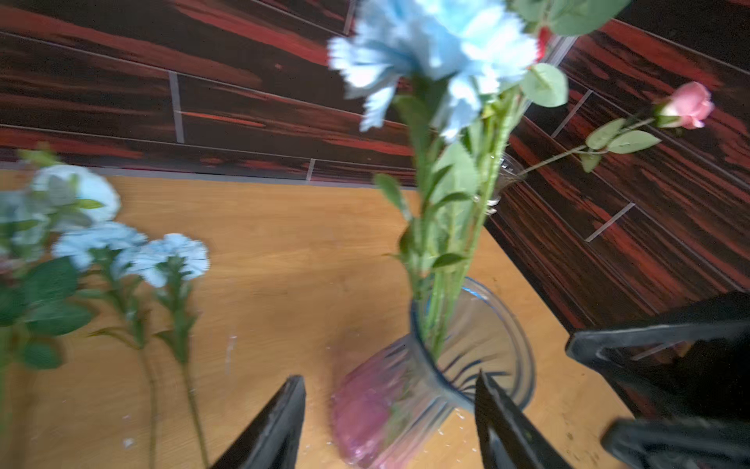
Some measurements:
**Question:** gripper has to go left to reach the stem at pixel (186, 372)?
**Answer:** yes

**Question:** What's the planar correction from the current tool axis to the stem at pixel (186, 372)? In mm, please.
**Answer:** left: 212 / down: 158

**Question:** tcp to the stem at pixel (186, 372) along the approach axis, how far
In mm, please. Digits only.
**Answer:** 127

